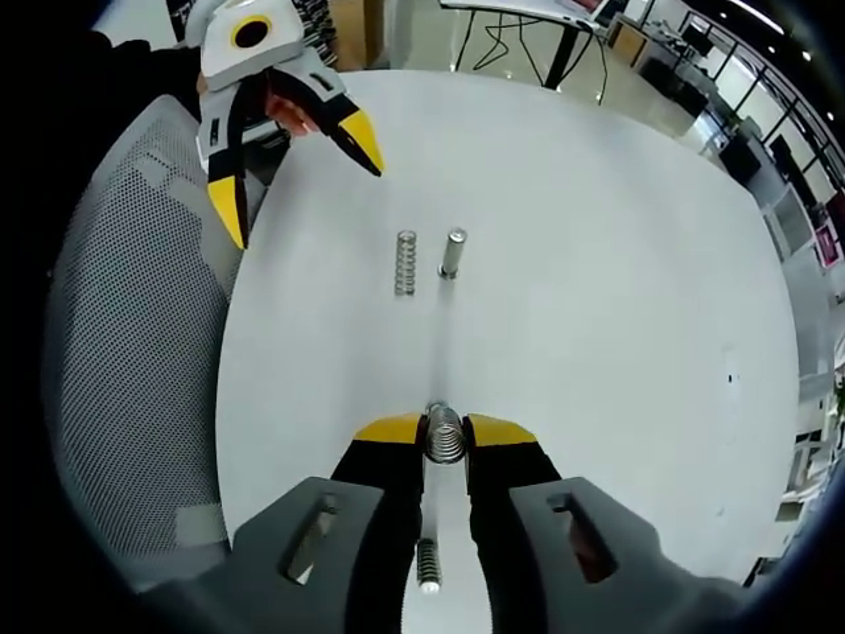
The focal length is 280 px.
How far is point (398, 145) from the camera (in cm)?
28.7
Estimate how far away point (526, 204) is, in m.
0.27
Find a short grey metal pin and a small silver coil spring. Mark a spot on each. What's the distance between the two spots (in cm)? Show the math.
Short grey metal pin: at (456, 238), depth ≈ 18.4 cm
Small silver coil spring: at (405, 278), depth ≈ 22.5 cm
Gap across the image ≈ 4.4 cm
Depth gap = 22.5 - 18.4 = 4.1 cm
Straight-line distance = √(gap across the image² + depth gap²) = √(4.4² + 4.1²) = 6.0 cm
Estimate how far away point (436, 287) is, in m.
0.23
